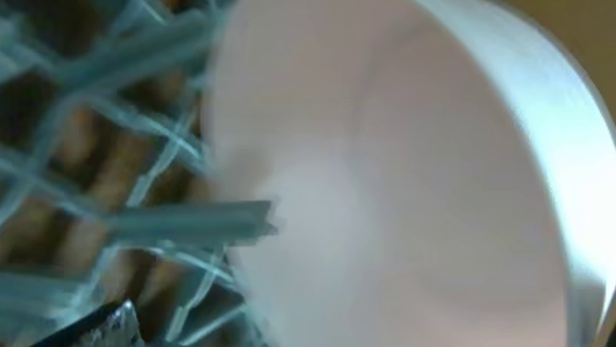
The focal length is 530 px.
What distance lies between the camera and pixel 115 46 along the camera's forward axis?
0.209 metres

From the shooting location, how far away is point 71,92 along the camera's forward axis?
200 millimetres

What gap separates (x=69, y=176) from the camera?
7.77 inches

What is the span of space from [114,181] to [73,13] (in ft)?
0.206

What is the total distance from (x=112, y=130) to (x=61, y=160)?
0.071ft

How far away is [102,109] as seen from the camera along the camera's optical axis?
0.207 m

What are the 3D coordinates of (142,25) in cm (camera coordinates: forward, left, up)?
(22.0, 6.6, 6.0)

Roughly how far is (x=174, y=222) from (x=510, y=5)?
0.344 meters

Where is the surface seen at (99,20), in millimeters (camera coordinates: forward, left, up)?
(209, 78, 58)

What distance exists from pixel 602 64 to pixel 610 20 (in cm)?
3.4

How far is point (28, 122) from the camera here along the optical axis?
0.188 metres

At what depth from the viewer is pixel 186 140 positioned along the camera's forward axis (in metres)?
0.232

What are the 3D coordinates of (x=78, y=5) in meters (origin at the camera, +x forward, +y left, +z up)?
(0.203, 0.084, 0.062)

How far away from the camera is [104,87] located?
208 mm

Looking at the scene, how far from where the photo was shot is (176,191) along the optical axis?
22.7 cm

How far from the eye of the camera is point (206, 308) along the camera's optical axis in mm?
233

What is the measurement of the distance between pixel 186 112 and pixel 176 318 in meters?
0.083
